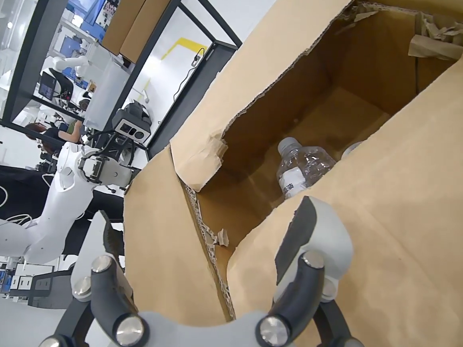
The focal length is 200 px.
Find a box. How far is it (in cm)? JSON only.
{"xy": [141, 7], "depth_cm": 57.4}
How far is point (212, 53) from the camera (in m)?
1.006
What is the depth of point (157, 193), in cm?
25.8
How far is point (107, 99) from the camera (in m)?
0.719
